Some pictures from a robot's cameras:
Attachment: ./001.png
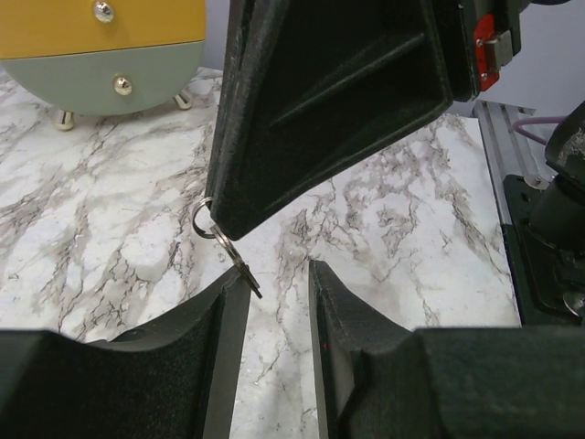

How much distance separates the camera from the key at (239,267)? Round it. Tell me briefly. Roughly 13 centimetres from the viewpoint.
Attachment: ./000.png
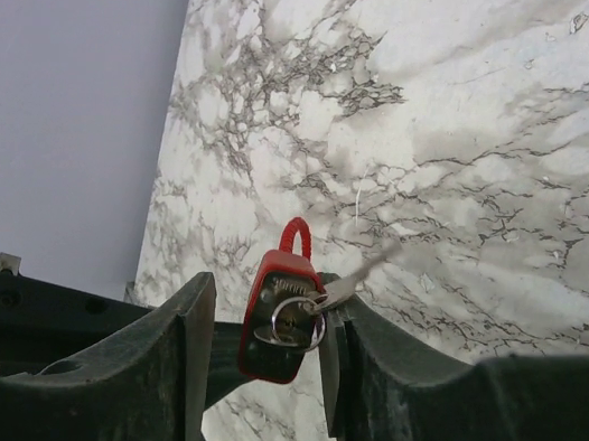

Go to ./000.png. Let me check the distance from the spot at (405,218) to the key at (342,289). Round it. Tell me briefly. Just about 16 centimetres.
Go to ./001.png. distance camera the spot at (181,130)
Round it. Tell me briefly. Roughly 47 centimetres from the viewpoint.
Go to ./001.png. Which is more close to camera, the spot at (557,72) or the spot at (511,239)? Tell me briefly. The spot at (511,239), I think.
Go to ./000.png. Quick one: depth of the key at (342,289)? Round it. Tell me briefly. Roughly 12 centimetres from the viewpoint.
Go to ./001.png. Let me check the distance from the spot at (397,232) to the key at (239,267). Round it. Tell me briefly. Around 26 centimetres.
